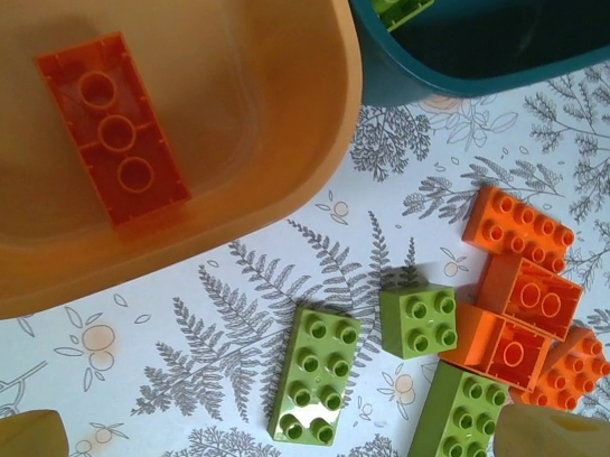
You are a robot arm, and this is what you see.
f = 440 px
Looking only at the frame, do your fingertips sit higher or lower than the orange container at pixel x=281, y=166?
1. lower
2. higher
1. lower
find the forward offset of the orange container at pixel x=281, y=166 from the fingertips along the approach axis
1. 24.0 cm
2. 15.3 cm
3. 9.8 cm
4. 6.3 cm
3. 9.8 cm
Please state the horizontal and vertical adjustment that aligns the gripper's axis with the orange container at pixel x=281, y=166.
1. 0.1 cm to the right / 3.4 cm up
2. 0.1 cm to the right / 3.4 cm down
1. 0.1 cm to the right / 3.4 cm up
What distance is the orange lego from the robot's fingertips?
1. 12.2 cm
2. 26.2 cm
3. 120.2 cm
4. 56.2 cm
1. 12.2 cm
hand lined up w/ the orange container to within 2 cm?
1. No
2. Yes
1. No
